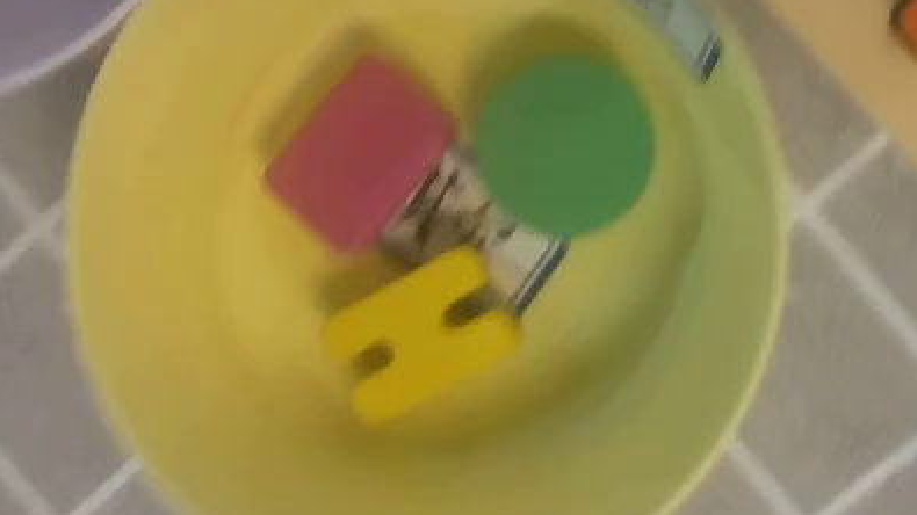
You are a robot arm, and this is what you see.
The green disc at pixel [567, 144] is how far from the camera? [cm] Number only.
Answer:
26
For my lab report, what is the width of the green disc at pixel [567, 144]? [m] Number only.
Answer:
0.03
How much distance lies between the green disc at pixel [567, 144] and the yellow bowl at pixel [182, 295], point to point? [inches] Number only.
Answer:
3
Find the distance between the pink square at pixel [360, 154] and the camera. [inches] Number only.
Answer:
10
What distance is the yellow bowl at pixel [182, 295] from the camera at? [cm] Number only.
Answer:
26
